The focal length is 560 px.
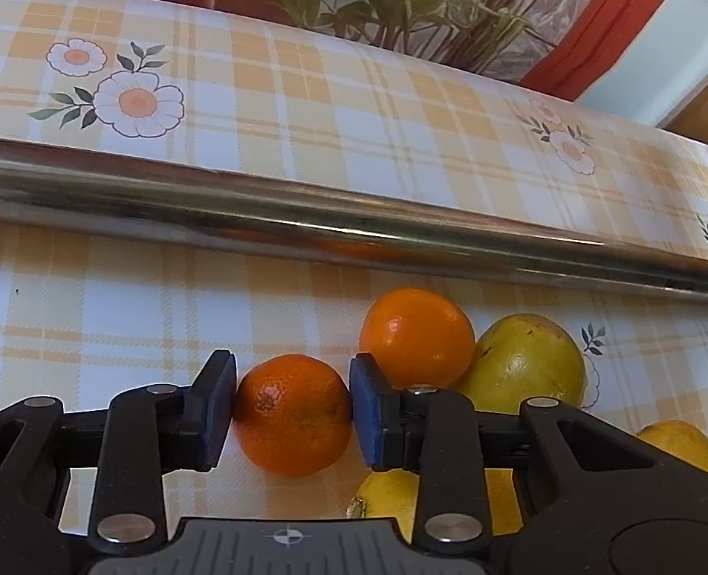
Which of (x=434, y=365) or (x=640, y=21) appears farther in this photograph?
(x=640, y=21)

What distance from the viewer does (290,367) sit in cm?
14.5

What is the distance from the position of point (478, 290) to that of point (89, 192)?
16.1cm

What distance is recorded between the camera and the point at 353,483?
174 millimetres

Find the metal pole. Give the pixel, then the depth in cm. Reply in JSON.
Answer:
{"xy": [226, 199], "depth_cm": 17.4}

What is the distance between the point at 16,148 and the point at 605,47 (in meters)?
0.687

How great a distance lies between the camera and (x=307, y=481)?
0.168m

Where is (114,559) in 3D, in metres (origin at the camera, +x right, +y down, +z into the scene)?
(-0.027, 0.033, 0.055)

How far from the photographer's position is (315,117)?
25.0 cm

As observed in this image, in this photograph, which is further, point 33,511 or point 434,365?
point 434,365

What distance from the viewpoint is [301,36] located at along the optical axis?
11.36 inches

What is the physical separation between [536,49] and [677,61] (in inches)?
13.49

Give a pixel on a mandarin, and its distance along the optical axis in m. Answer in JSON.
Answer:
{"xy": [294, 416], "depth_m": 0.138}

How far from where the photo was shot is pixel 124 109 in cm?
20.4

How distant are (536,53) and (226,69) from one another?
1.672 feet

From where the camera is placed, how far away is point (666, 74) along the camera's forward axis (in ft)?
2.363

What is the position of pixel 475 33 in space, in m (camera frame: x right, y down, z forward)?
(0.148, -0.291, 0.593)

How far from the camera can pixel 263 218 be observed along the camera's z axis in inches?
7.10
